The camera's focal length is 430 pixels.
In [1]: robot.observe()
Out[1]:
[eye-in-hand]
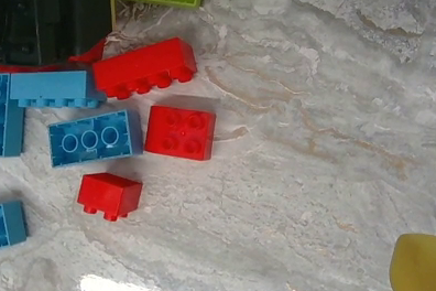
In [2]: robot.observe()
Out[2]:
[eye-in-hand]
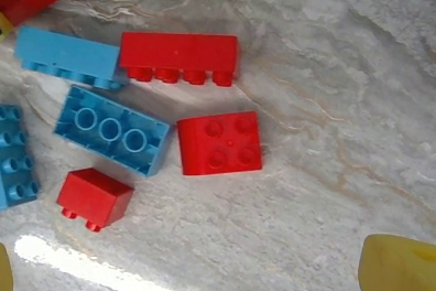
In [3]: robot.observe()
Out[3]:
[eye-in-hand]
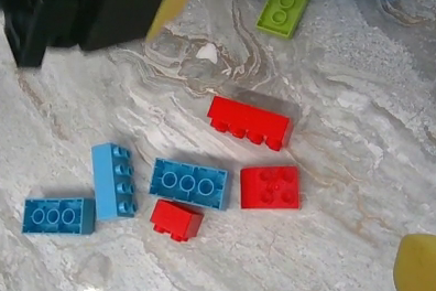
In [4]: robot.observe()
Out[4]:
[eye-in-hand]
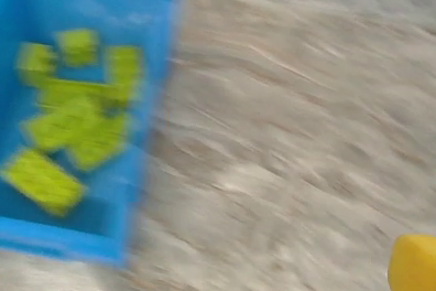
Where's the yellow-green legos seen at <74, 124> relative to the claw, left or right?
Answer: Left
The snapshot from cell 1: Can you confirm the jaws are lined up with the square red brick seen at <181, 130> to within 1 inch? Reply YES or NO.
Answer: NO
